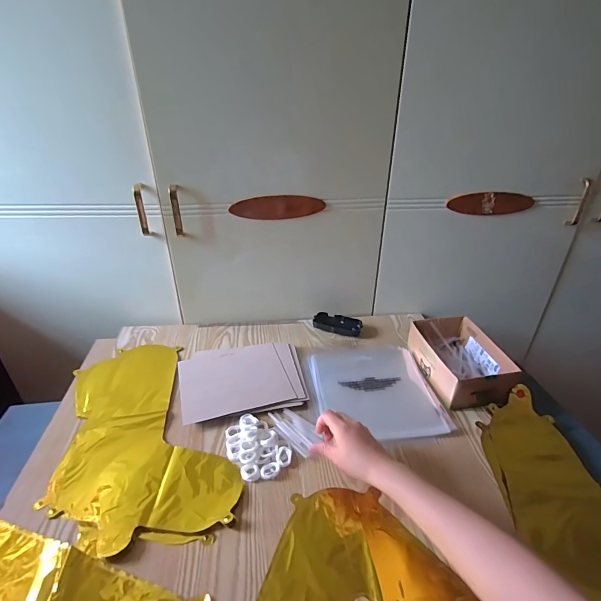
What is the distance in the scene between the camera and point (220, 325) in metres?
0.856

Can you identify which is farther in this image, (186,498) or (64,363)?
(64,363)

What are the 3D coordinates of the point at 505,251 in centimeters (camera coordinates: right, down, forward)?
(55.1, -13.2, 97.4)

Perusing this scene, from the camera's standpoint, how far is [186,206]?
2.337 feet

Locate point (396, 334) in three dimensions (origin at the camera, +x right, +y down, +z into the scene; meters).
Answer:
(0.224, 0.079, 0.844)

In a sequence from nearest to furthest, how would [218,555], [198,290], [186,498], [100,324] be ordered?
1. [218,555]
2. [186,498]
3. [198,290]
4. [100,324]

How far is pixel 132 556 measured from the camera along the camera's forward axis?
1.421 feet

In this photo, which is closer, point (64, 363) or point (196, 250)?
point (196, 250)

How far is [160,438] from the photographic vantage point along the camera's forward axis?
57.9cm

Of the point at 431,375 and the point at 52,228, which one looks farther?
the point at 52,228

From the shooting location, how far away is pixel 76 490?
504 millimetres

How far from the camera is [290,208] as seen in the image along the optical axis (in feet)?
2.394

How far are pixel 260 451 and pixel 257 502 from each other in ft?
0.235

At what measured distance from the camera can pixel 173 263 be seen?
2.534 feet

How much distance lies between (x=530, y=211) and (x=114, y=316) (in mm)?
1064

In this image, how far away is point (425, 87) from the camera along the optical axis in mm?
864

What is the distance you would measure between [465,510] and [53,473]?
0.551 m

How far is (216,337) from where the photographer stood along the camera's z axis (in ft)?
2.671

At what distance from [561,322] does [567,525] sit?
1664 mm

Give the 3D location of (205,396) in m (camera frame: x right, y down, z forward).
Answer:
(-0.169, 0.172, 0.647)

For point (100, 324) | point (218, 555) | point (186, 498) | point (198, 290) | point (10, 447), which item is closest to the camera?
point (218, 555)

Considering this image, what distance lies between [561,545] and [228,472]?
438 mm

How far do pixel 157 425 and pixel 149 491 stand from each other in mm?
118
